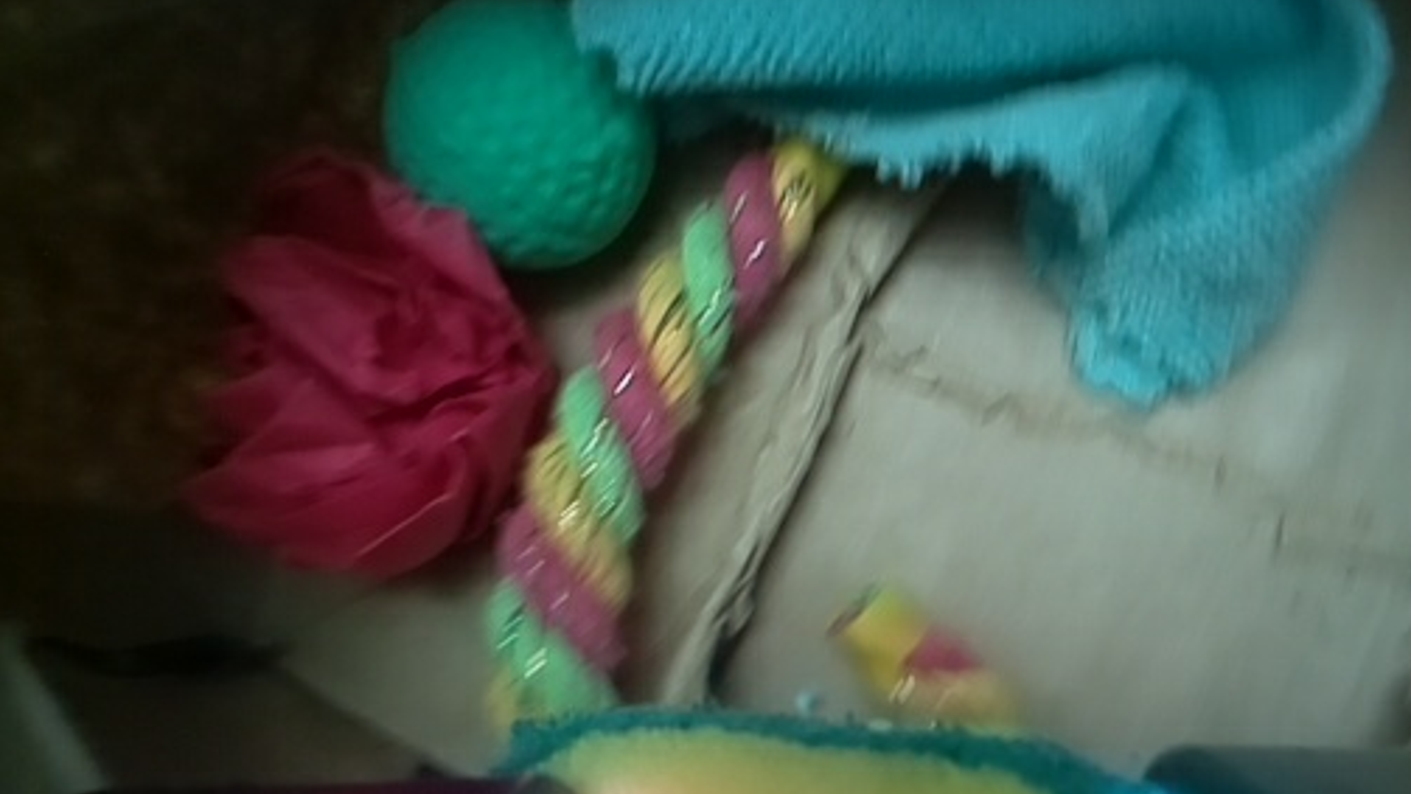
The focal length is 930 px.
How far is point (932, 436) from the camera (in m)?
0.15
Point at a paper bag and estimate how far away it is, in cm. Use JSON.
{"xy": [1235, 531], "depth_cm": 14.6}
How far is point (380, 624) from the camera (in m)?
0.16
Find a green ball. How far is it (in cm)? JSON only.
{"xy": [520, 124], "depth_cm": 12.3}
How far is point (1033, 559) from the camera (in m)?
0.15
